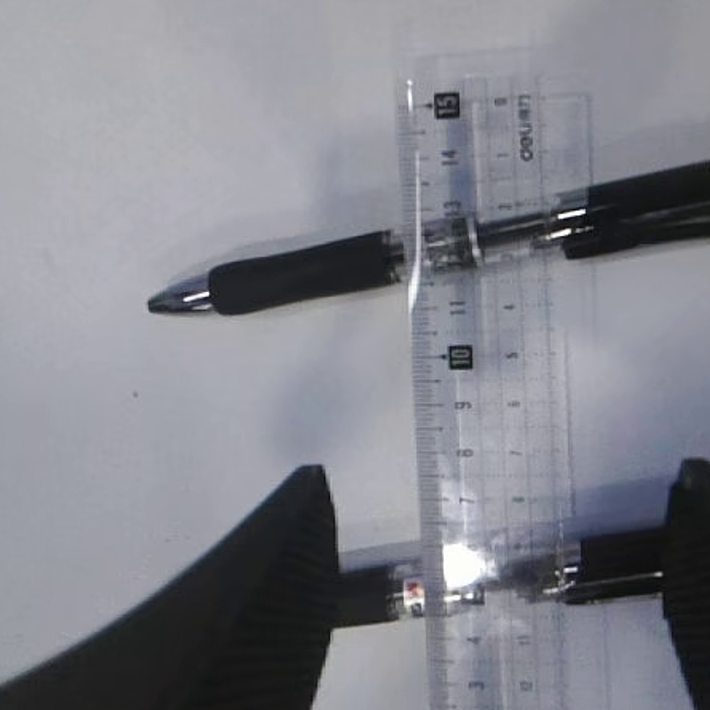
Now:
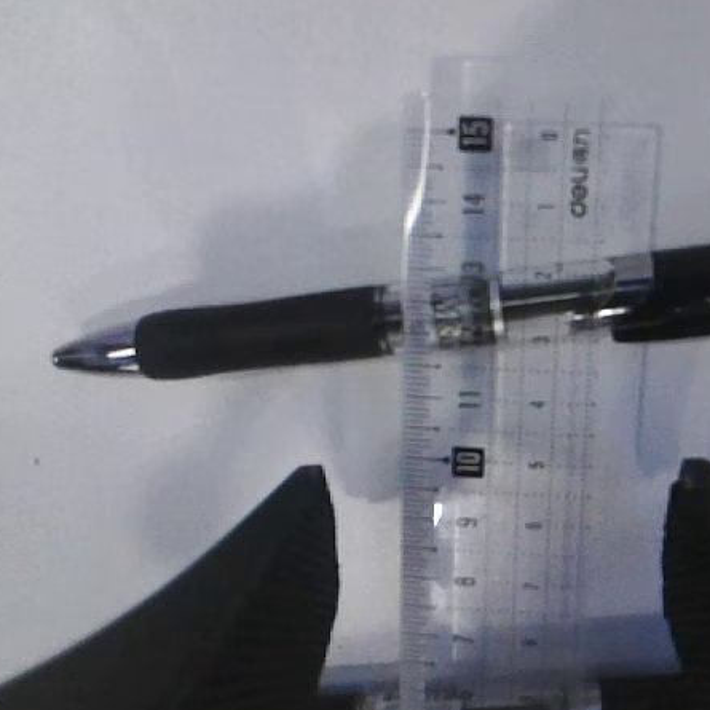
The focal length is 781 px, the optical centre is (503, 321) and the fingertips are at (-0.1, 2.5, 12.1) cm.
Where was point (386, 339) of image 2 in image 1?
[394, 270]
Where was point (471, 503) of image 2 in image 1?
[465, 389]
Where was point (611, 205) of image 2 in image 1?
[553, 151]
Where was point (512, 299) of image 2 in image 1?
[485, 230]
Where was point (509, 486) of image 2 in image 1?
[493, 373]
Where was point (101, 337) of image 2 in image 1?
[179, 286]
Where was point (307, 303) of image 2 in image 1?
[333, 249]
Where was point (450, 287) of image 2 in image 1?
[437, 223]
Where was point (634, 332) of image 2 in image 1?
[578, 249]
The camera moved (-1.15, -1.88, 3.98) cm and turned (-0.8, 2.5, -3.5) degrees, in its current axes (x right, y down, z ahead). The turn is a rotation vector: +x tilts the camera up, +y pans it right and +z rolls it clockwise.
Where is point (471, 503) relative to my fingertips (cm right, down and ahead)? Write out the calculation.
In image 1: (465, 389)
Lens distortion: small
Corrected for the turn = (465, 389) rotated by (0.8, -2.5, 3.5) degrees = (427, 375)
Parallax in y = 375 - 503 = -128 px
Pixels from centre = 375 - 321 = 54 px
Depth = (focal length * move down - pixels from centre * move ahead) / parallax = (781 * (-1.88) - 54 * 3.98) / (-128) = (-1468.28 - 214.92) / (-128) = -1683.2 / (-128) = 13.2 cm
Right of the camera = (x - centre x) * depth / focal length = (471 - 503) * 13.2 / 781 = -0.5 cm
Down from the camera = (y - centre y) * depth / focal length = (503 - 321) * 13.2 / 781 = 3.1 cm
From the fingertips = (right, down, depth) - fingertips = (-0.5, 3.1, 13.2) - (-0.1, 2.5, 12.1) = (-0.4, 0.6, 1.1) cm
Between the fingers? maybe
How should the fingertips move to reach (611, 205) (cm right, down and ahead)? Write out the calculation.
In image 1: (553, 151)
Lens distortion: small
Corrected for the turn = (553, 151) rotated by (0.8, -2.5, 3.5) degrees = (530, 142)
Parallax in x = 530 - 611 = -81 px
Pixels from centre = 530 - 503 = 27 px
Depth = (focal length * move right - pixels from centre * move ahead) / parallax = (781 * (-1.15) - 27 * 3.98) / (-81) = (-898.15 - 107.46) / (-81) = -1005.61 / (-81) = 12.4 cm
Right of the camera = (x - centre x) * depth / focal length = (611 - 503) * 12.4 / 781 = 1.7 cm
Down from the camera = (y - centre y) * depth / focal length = (205 - 321) * 12.4 / 781 = -1.8 cm
From the fingertips = (right, down, depth) - fingertips = (1.7, -1.8, 12.4) - (-0.1, 2.5, 12.1) = (1.8, -4.3, 0.3) cm
Between the fingers? no
